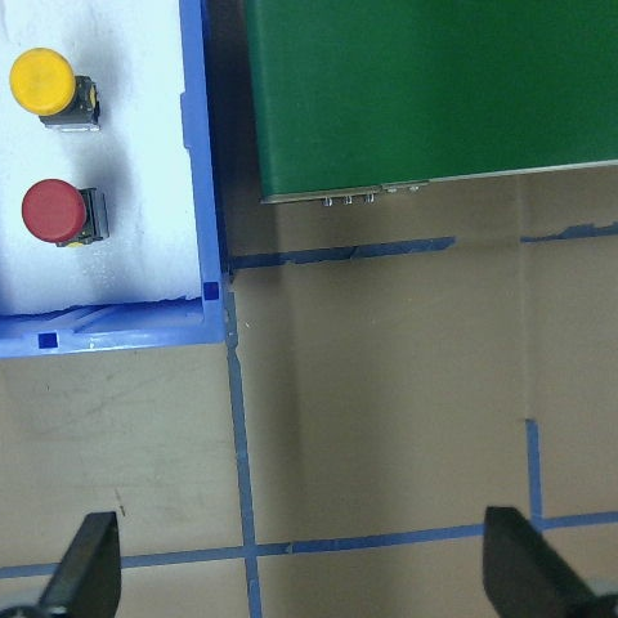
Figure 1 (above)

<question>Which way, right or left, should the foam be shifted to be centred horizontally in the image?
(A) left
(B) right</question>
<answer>B</answer>
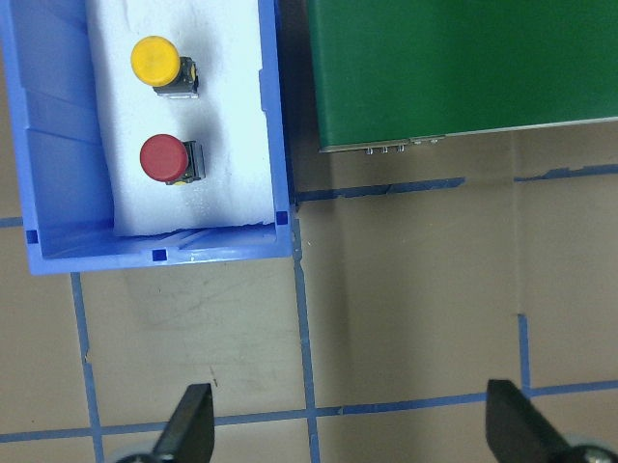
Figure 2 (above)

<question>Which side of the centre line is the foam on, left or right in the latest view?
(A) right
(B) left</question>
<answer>B</answer>
